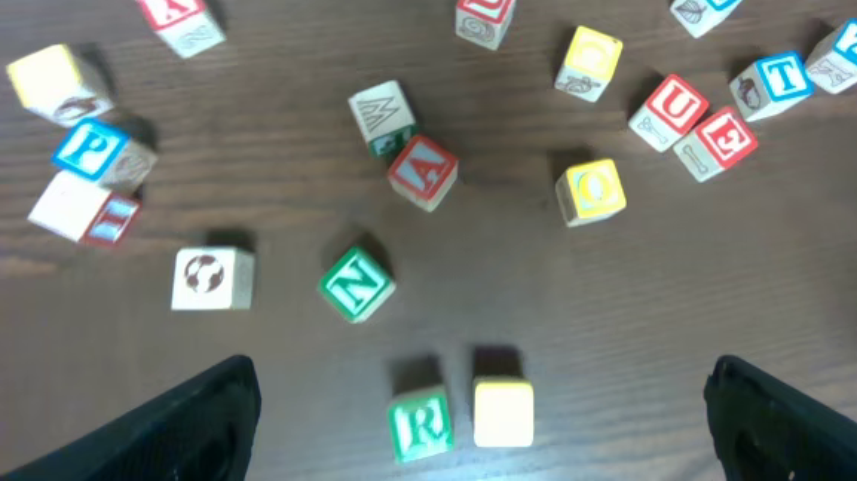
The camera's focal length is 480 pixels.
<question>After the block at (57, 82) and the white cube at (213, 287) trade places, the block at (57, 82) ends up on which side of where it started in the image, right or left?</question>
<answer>Right.</answer>
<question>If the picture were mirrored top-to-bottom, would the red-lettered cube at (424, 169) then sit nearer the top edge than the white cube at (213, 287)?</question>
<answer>No.</answer>
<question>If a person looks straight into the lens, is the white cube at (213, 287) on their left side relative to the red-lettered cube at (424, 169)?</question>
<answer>No.</answer>
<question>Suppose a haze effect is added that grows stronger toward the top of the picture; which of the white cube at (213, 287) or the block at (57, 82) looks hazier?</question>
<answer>The block.</answer>
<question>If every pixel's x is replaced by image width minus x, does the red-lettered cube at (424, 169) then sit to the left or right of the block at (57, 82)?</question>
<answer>Left.</answer>
